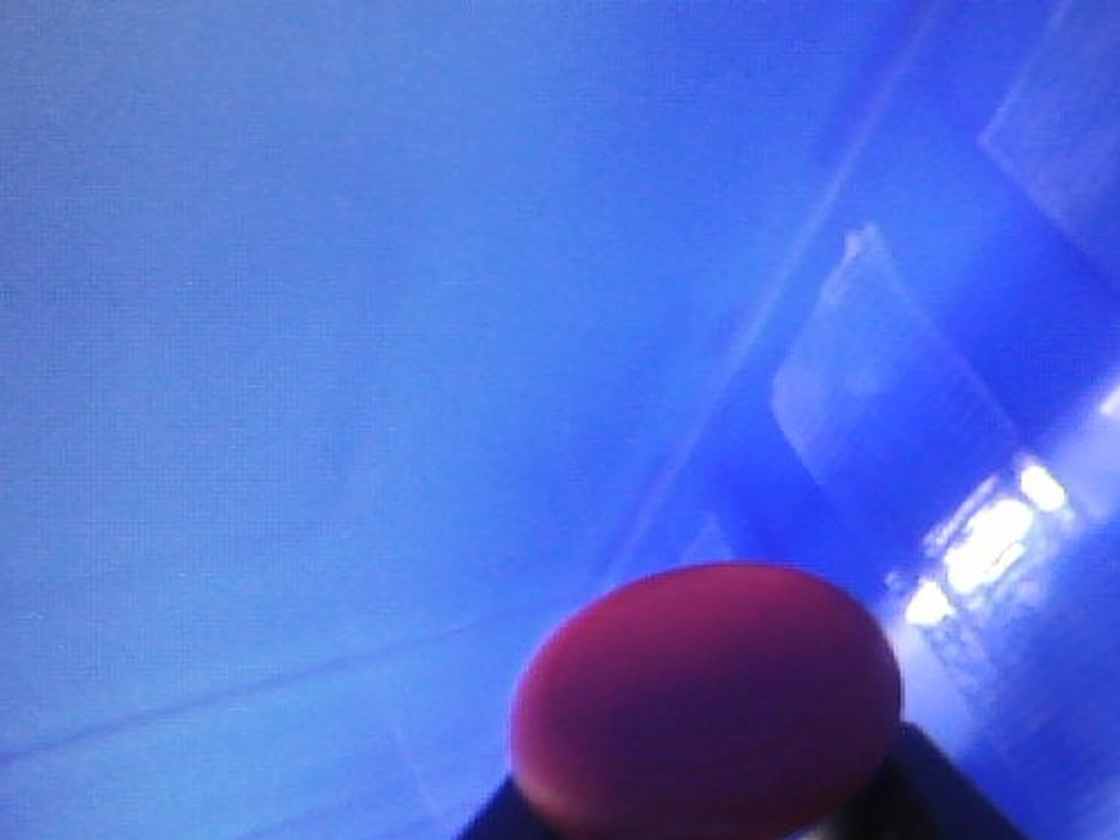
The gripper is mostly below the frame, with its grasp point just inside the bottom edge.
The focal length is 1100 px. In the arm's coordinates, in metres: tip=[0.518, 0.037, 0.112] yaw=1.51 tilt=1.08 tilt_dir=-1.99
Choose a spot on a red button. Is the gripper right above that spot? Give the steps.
Red button: at (708, 706)
Spot straight below the gripper: (1028, 757)
Error right in the picture ~ 0.021 m, after correcting for the viewing angle (in raw pixels, the point is left of the landing spot)
Error up in the picture ~ 0.016 m
Picture right, in the arm's axes = (cos(yaw), sin(yaw)) = (cos(1.51), sin(1.51)) = (0.061, 0.998)
Picture up, in the arm's axes = (-sin(yaw), cos(yaw)) = (-0.998, 0.061)
Move = error right * picture right + error up * picture up = 0.021 * (0.061, 0.998) + 0.016 * (-0.998, 0.061) = (-0.015, 0.022) m
New position = tip + move = (0.518, 0.037) + (-0.015, 0.022) = (0.503, 0.059) m
Distance to move = sqrt((-0.015)**2 + 0.022**2) = 0.027 m
Lined up (within 0.02 m)? 0.027 >= 0.02, so no
